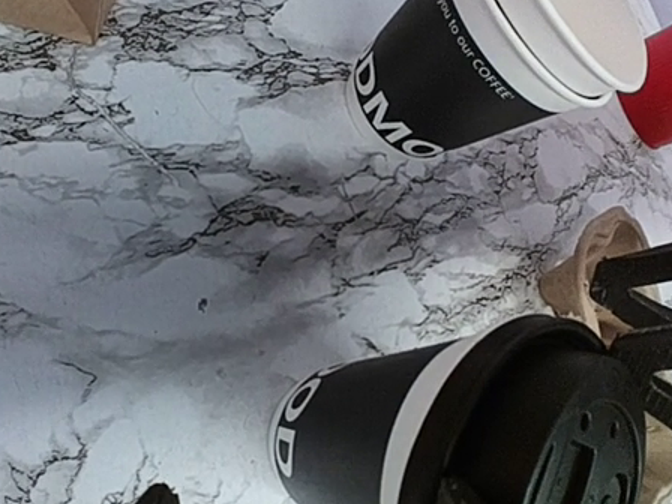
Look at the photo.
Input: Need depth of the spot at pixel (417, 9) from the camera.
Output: 7.2 in
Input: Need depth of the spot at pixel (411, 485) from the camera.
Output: 3.8 in
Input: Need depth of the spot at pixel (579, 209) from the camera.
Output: 13.2 in
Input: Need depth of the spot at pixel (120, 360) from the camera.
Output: 6.8 in
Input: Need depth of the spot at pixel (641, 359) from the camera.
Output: 4.9 in
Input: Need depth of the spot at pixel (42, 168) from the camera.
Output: 6.7 in
